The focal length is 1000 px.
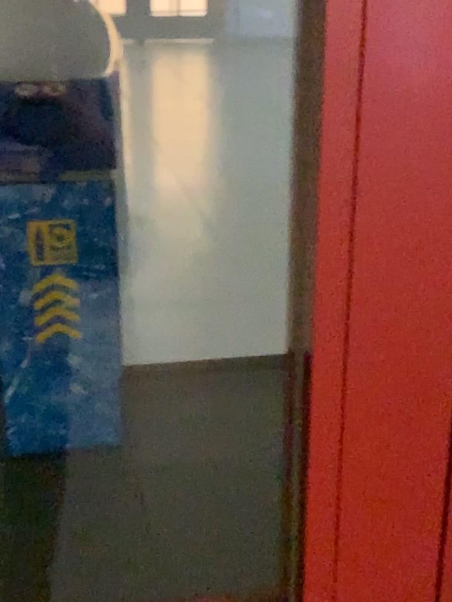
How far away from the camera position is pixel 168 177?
3.31m

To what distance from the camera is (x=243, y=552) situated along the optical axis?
264 cm

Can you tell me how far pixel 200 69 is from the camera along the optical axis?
3210 mm

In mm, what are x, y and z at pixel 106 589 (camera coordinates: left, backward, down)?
(292, -2456, 710)

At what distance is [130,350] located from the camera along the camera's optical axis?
351cm

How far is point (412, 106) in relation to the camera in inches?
21.2

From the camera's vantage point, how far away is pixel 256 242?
3496 mm

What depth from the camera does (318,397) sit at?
60 centimetres

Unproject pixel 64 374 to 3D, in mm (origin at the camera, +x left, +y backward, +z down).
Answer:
(465, -2899, 211)

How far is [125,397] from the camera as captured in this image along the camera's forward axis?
340 cm

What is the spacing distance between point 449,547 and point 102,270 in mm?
1581

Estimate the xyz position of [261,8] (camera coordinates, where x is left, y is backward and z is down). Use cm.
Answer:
(-11, -320, -93)

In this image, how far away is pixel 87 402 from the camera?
2946 millimetres

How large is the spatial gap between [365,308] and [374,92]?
12 centimetres
